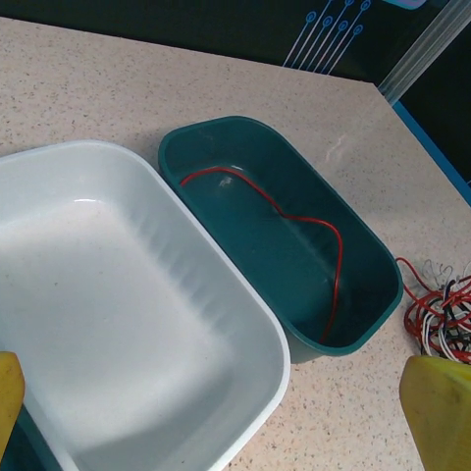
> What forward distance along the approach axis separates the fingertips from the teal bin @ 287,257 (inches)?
About 11.1 in
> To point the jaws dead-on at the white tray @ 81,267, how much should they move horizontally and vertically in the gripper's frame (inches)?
Left 4.1 in; down 3.6 in
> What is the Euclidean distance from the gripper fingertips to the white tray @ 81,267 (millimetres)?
About 240 mm
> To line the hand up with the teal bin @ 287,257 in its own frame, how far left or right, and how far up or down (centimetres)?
Right 8.0 cm; down 13.2 cm
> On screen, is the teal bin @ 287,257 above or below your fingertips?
Above
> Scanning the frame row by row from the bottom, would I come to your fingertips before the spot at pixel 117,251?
Yes
